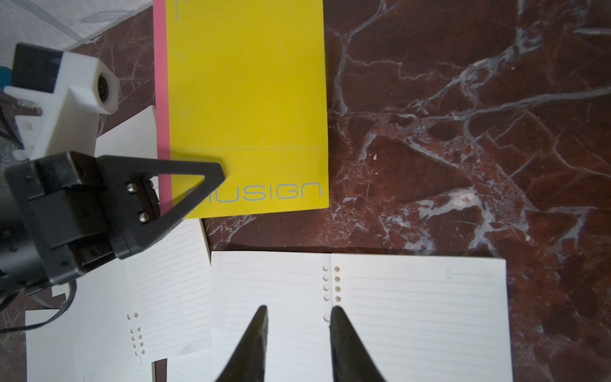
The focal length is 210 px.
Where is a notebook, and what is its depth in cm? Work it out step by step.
Position in the image: (425, 307)
Endpoints: (212, 316), (507, 316)
Size in pixels = 507 − 212 = 295 px
Physical size ≈ 30.5 cm
Distance = focal length × physical size ÷ size in pixels = 210 × 30.5 ÷ 295 = 21.7 cm
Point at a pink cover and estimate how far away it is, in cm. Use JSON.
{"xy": [160, 37], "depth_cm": 17.6}
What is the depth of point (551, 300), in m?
0.18
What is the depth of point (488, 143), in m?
0.20
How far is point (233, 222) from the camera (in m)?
0.28
